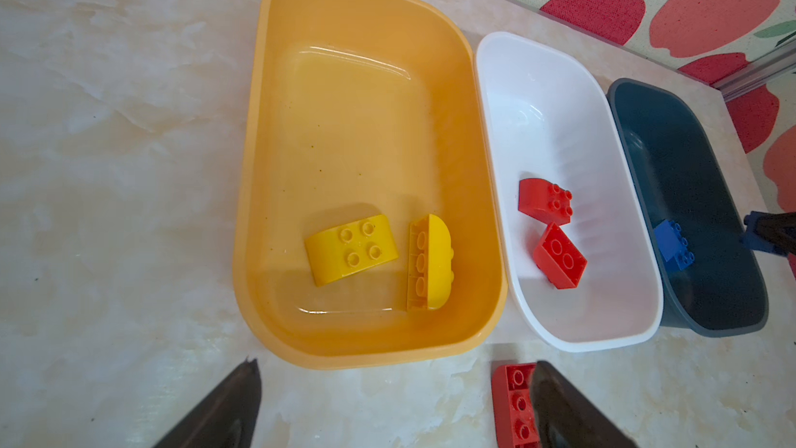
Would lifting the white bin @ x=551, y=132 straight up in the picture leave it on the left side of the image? no
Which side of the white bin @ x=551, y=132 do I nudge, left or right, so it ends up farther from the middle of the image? left
